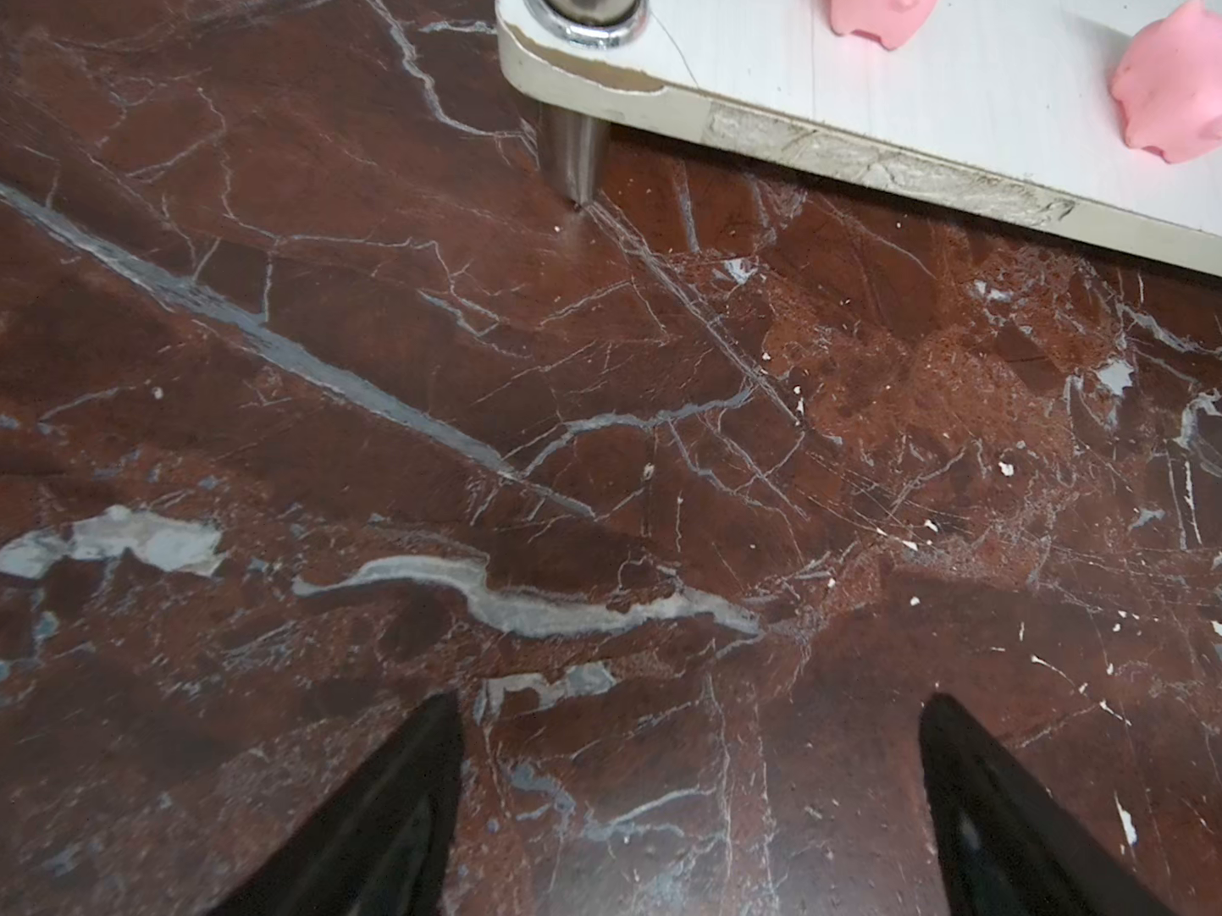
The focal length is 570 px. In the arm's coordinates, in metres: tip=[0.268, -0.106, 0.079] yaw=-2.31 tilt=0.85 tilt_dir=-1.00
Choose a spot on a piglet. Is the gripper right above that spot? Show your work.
Piglet: at (1183, 92)
Spot straight below the gripper: (619, 692)
Error right in the image ≈ 0.148 m
Error up in the image ≈ 0.155 m
Image right, in the arm's axes = (cos(yaw), sin(yaw)) = (cos(-2.31), sin(-2.31)) = (-0.674, -0.739)
Image up, in the arm's axes = (-sin(yaw), cos(yaw)) = (0.739, -0.674)
Move = error right × image right + error up × image up = 0.148 × (-0.674, -0.739) + 0.155 × (0.739, -0.674) = (0.015, -0.214) m
Goal = tip + move = (0.268, -0.106) + (0.015, -0.214) = (0.283, -0.320) m
Length of the move = √(0.015² + (-0.214)²) = 0.215 m
Lined up (within 0.02 m)? 0.215 ≥ 0.02, so no
